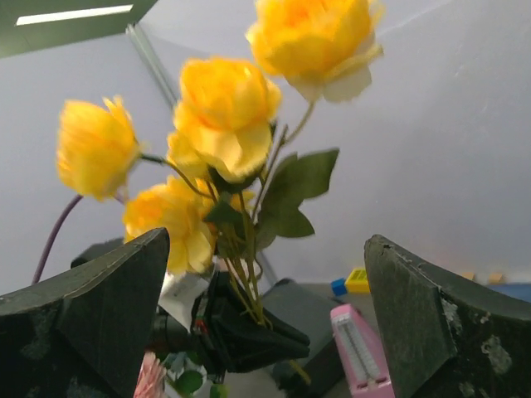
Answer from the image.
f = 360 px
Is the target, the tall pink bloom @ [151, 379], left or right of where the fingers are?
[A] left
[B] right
A

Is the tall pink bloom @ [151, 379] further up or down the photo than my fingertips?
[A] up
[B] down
B

